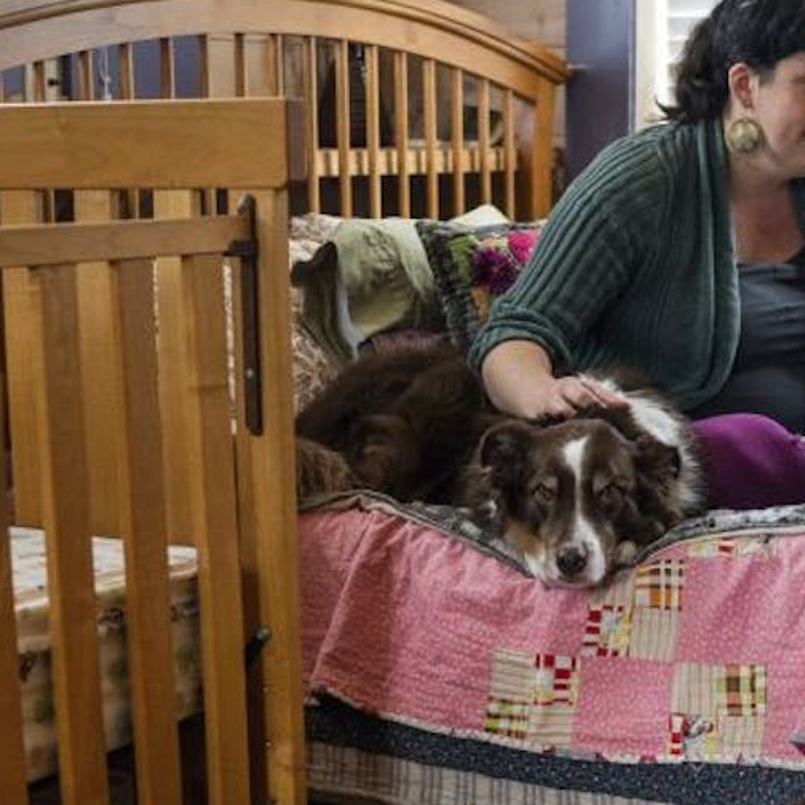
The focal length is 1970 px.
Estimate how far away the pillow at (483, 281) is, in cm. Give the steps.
Edges: (466, 225), (466, 348)
Actual size ≈ 19.1 cm
Size in the image = 348 - 225 = 123 px
Distance = focal length × actual size / size in the image = 1970 × 19.1 / 123 = 305.9 cm
